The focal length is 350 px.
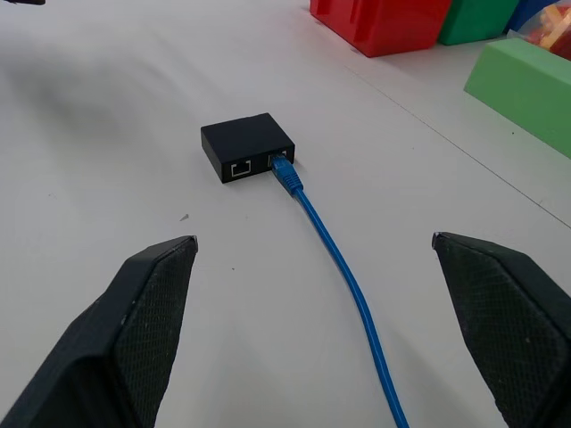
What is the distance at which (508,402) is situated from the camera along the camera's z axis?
0.227 feet

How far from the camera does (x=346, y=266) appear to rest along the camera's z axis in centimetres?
19.1

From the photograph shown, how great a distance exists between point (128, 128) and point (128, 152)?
1.07 inches

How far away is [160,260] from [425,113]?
319 mm

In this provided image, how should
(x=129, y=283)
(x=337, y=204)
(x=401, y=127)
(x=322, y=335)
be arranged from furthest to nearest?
1. (x=401, y=127)
2. (x=337, y=204)
3. (x=322, y=335)
4. (x=129, y=283)

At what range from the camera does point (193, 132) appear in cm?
26.9

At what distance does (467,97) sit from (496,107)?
30 millimetres

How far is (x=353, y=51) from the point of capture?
40.9 centimetres

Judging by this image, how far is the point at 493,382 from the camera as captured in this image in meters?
0.075

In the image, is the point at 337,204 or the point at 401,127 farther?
the point at 401,127

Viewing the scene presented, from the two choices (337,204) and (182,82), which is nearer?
(337,204)

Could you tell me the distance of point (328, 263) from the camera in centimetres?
19.8

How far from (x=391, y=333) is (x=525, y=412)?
10.8cm

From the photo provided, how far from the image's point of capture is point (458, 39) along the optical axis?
458 mm

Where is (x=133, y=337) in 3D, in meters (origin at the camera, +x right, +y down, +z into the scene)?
(-0.026, 0.022, 0.063)

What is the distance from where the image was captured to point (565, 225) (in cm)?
24.6

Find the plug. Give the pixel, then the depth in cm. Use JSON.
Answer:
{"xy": [284, 174], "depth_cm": 23.1}

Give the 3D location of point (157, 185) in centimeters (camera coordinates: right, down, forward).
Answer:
(-8.1, -1.9, 23.0)
